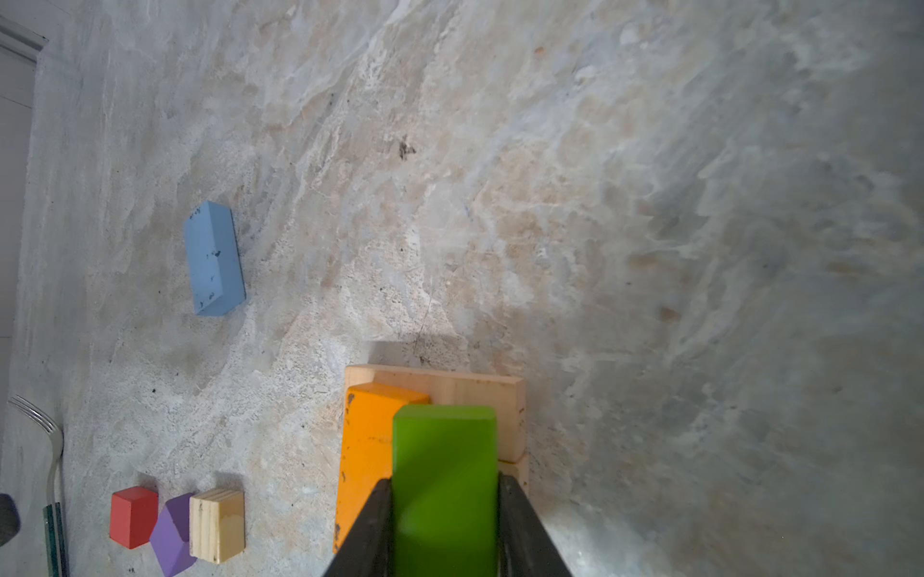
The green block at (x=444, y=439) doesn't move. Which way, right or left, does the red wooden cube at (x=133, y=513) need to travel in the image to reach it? Right.
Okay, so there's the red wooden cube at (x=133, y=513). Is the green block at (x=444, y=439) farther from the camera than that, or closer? Closer.
